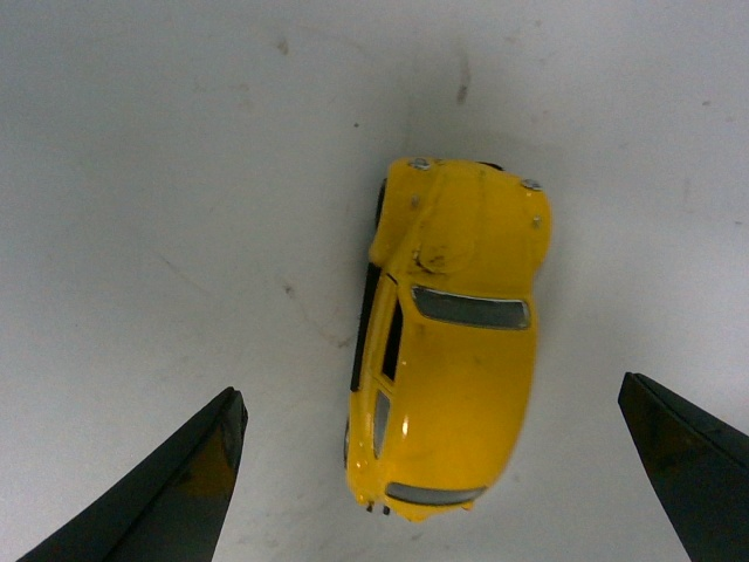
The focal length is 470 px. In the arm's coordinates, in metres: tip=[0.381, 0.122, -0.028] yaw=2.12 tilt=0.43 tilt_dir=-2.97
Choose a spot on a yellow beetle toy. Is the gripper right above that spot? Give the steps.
Yellow beetle toy: pixel (451, 340)
Going straight down, the gripper lands at: (410, 389)
Error right in the image ~ 0.009 m
Error up in the image ~ 0.011 m
Image right, in the arm's axes = (cos(yaw), sin(yaw)) = (cos(2.12), sin(2.12)) = (-0.522, 0.853)
Image up, in the arm's axes = (-sin(yaw), cos(yaw)) = (-0.853, -0.522)
Move = error right * image right + error up * image up = 0.009 * (-0.522, 0.853) + 0.011 * (-0.853, -0.522) = (-0.014, 0.002) m
New position = tip + move = (0.381, 0.122) + (-0.014, 0.002) = (0.367, 0.124) m
Length of the move = sqrt((-0.014)**2 + 0.002**2) = 0.014 m
Lined up (within 0.02 m)? 0.014 < 0.02, so yes
